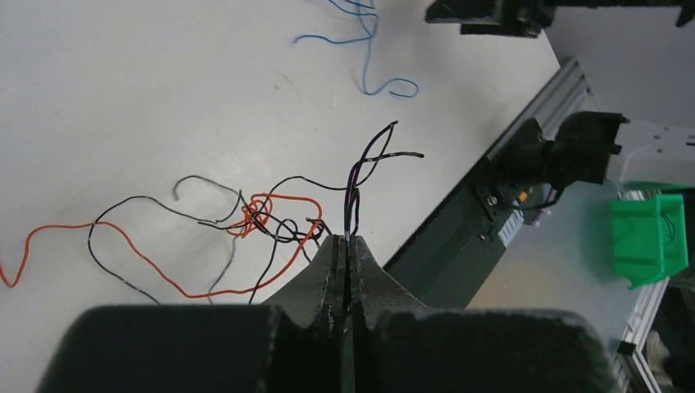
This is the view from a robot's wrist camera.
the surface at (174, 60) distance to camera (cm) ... 31.7
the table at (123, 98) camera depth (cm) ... 29.6
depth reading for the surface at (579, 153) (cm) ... 43.5
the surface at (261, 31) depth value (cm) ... 36.0
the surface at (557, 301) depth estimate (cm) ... 59.5
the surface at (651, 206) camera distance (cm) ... 66.0
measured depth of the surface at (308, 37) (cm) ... 38.7
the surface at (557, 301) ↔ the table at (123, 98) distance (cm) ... 66.9
